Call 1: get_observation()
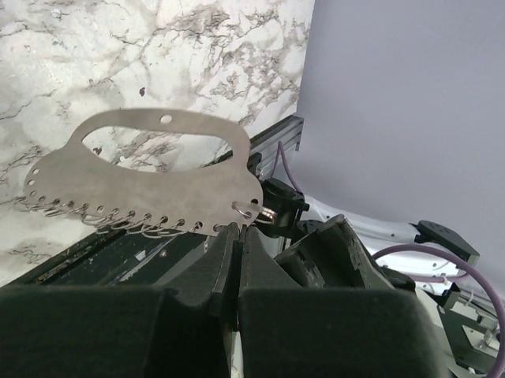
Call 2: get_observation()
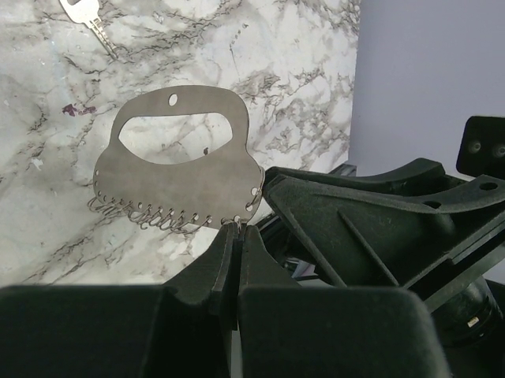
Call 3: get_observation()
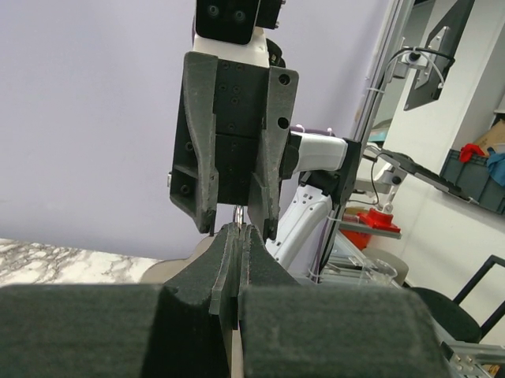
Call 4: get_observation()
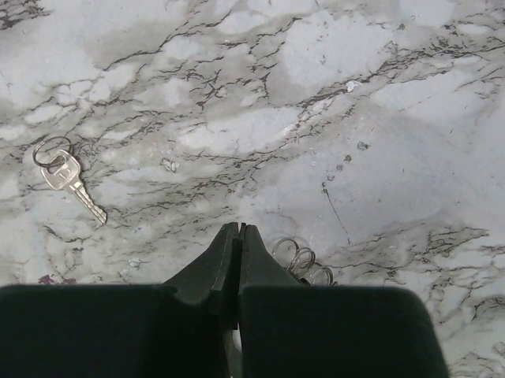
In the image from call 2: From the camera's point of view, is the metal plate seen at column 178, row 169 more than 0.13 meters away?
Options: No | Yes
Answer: Yes
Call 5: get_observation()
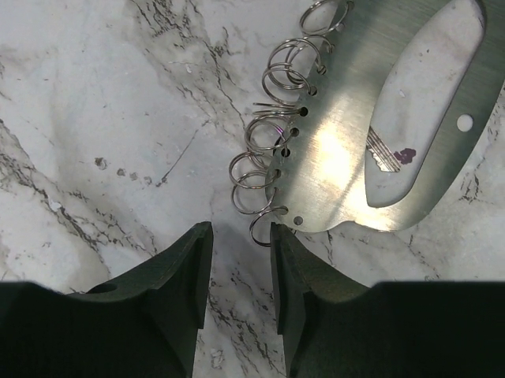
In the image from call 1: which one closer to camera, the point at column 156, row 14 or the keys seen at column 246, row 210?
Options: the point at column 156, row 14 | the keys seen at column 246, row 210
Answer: the keys seen at column 246, row 210
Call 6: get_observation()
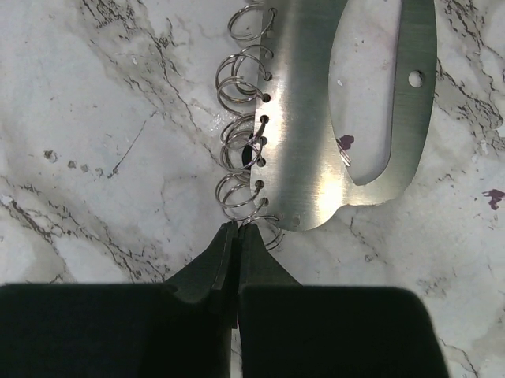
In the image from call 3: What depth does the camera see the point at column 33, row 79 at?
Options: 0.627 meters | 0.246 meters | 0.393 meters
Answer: 0.627 meters
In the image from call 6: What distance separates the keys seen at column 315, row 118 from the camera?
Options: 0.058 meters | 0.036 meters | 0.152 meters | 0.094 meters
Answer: 0.152 meters
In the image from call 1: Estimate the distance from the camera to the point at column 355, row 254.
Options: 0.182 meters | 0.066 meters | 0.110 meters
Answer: 0.182 meters
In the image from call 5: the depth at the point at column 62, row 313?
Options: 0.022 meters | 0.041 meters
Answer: 0.041 meters
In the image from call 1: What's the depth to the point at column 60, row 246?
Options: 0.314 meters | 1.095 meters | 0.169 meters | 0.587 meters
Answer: 0.314 meters
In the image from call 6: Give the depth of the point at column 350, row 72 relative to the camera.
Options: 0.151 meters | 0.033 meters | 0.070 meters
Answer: 0.151 meters
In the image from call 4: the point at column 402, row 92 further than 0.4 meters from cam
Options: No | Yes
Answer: No
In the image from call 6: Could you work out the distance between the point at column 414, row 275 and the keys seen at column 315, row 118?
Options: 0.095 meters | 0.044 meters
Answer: 0.095 meters
